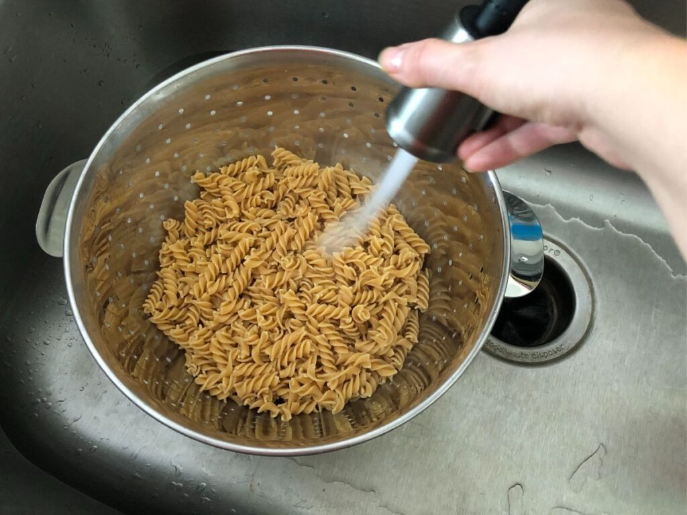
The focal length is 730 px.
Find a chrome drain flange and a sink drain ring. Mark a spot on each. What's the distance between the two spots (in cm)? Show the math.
Chrome drain flange: at (546, 313), depth ≈ 62.7 cm
Sink drain ring: at (572, 326), depth ≈ 61.5 cm
Gap in the image plane ≈ 2.1 cm
Depth gap = 62.7 - 61.5 = 1.2 cm
Distance = sqrt(gap in the image plane^2 + depth gap^2) = sqrt(2.1^2 + 1.2^2) = 2.4 cm
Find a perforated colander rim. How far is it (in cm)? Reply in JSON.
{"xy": [225, 442], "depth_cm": 44.5}
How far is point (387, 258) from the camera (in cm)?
58.2
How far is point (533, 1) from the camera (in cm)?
40.3
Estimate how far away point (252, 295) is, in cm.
57.4
